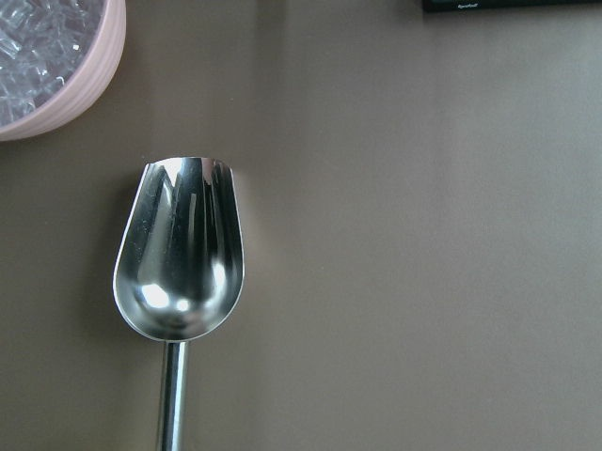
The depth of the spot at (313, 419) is 0.35m.
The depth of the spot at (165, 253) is 0.34m.
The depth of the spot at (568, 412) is 0.35m.
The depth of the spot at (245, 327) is 0.36m.
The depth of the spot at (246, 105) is 0.36m.
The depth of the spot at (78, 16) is 0.32m.
